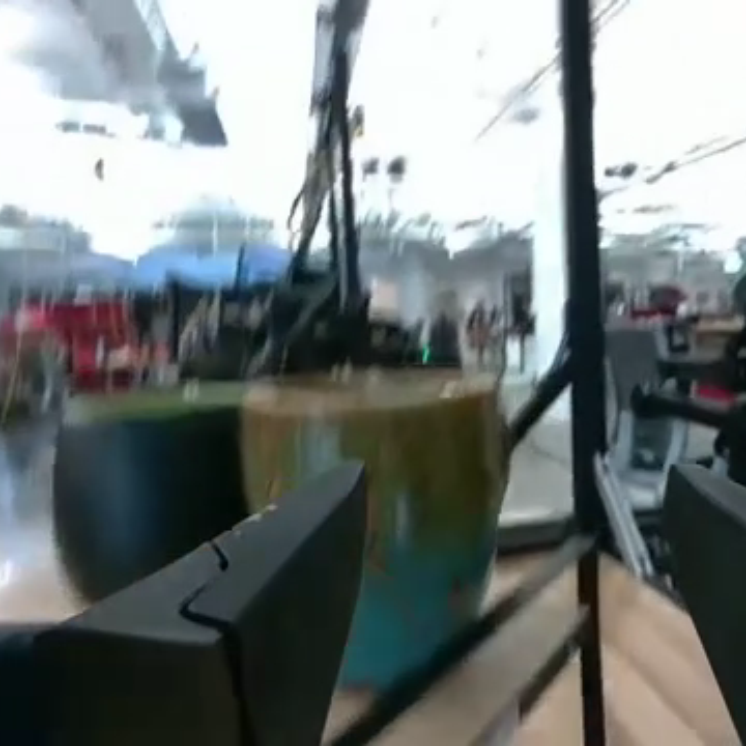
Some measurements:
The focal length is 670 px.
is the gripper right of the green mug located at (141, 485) Yes
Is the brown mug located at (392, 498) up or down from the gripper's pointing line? It's down in the gripper's frame.
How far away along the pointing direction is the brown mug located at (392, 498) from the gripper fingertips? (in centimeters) 10.2 cm from the fingertips.
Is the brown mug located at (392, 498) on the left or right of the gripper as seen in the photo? It's left for the brown mug located at (392, 498).
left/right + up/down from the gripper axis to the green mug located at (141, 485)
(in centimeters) Shift 14.8 cm left and 8.3 cm down.
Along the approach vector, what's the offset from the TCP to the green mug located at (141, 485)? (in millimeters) Still 151 mm.
